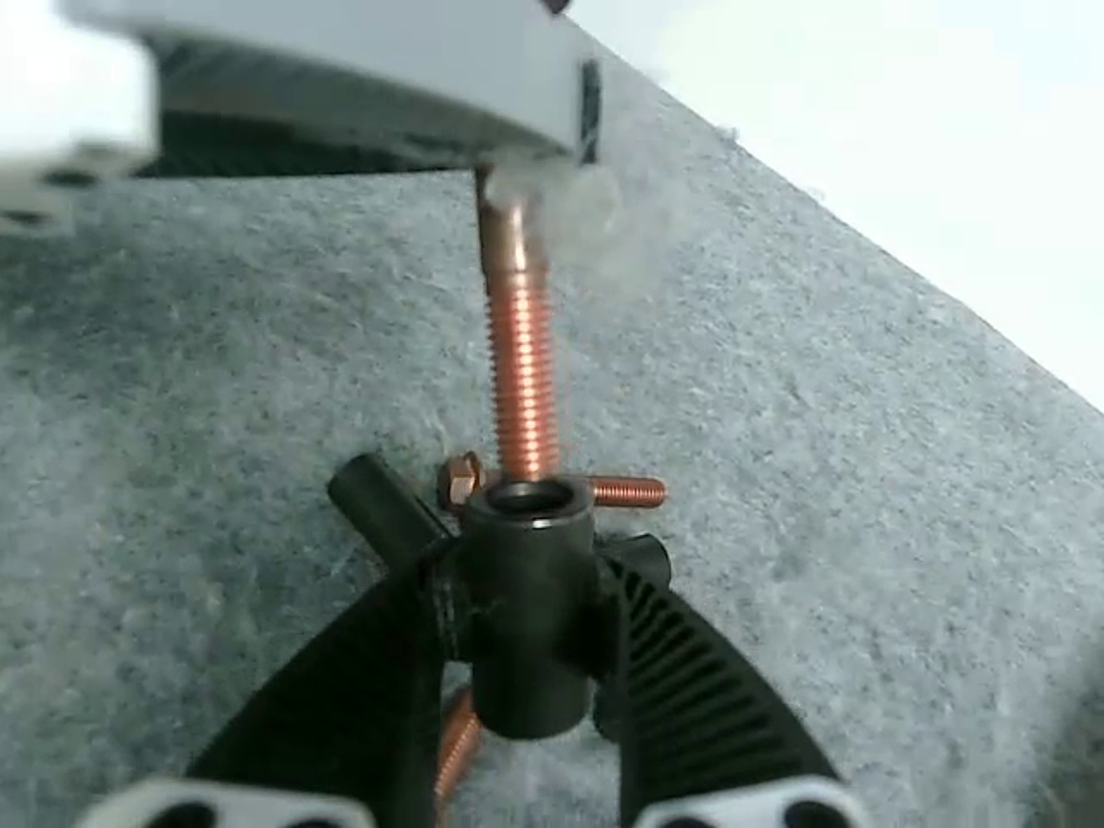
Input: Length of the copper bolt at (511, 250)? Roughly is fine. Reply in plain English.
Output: The length of the copper bolt at (511, 250) is about 4 cm.
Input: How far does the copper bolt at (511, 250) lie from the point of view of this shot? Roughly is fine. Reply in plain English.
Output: From the viewpoint of this photo, the copper bolt at (511, 250) is 11 cm away.
